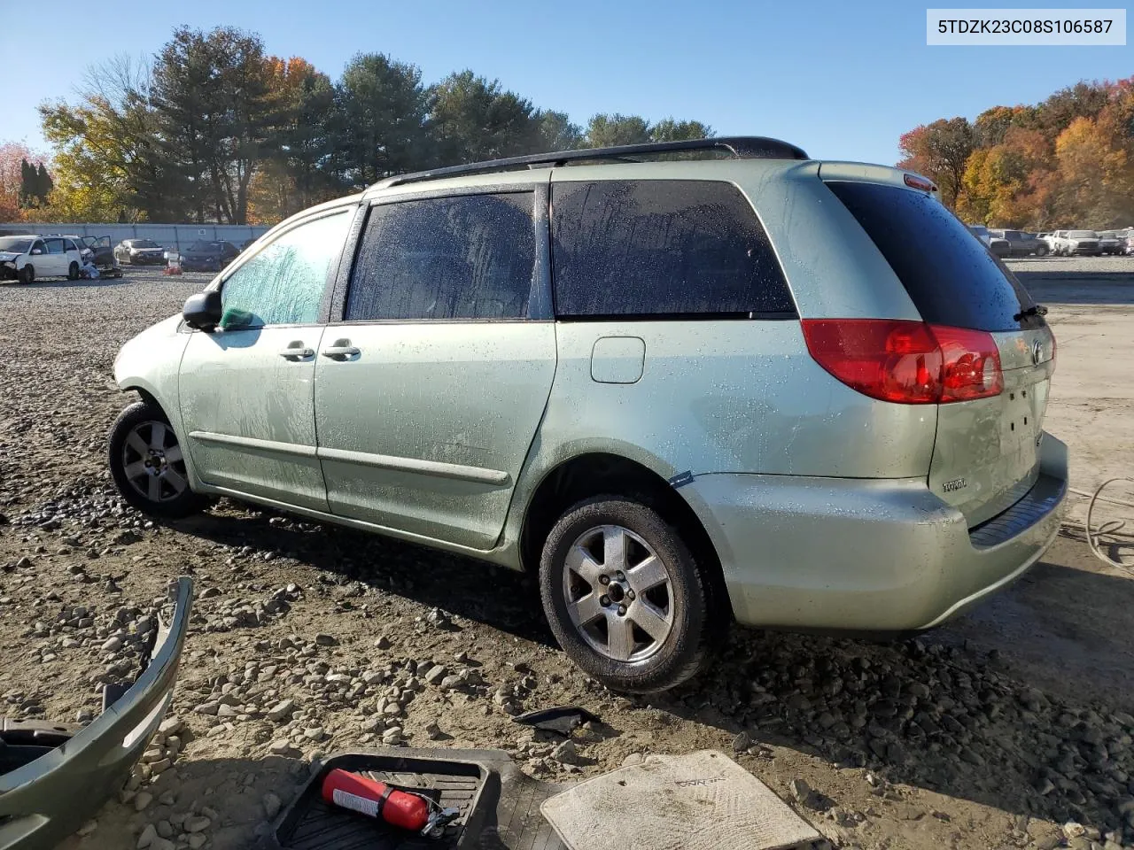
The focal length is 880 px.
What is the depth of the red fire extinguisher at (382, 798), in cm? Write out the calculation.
Edge pixels: (322, 783), (454, 825)
Physical size ~ 38.6 cm
Size in pixels = sqrt((454 - 322)**2 + (825 - 783)**2) = 139 px
Depth = focal length * physical size / size in pixels = 880 * 38.6 / 139 = 244.4 cm
